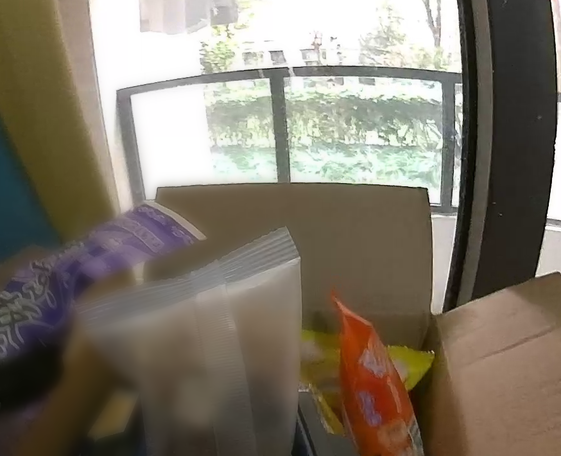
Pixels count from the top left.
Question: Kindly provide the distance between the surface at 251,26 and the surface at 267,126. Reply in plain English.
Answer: Looks like 0.5 m.

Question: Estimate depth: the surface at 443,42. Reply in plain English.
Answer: Roughly 1.5 m from the viewpoint.

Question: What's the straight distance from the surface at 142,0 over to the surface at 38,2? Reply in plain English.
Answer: About 1.1 m.

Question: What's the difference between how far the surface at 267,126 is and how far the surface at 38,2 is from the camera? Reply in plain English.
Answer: Estimated 1.6 m.

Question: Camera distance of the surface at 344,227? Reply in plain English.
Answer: It's roughly 0.3 m from the lens.

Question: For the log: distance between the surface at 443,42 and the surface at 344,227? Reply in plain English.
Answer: Roughly 1.6 m in a straight line.

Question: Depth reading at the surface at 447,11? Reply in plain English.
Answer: 1.4 m from the camera.

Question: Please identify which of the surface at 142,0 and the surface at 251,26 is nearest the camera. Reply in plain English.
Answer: The surface at 142,0.

